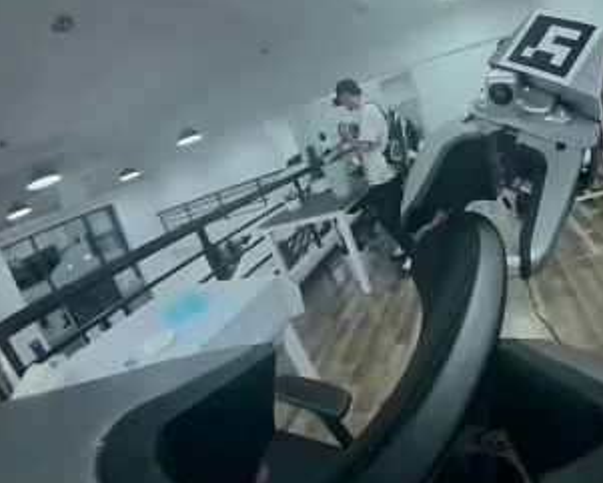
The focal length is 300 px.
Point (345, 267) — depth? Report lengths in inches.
Maybe 138.9 in.

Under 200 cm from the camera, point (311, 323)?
nope

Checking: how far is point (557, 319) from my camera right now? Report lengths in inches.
Roughly 56.1 in.

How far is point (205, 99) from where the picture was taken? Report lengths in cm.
Approximately 667.9 cm.

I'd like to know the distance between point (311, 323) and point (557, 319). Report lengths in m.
Best guess: 1.934 m.

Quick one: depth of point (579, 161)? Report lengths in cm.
12.9 cm from the camera.

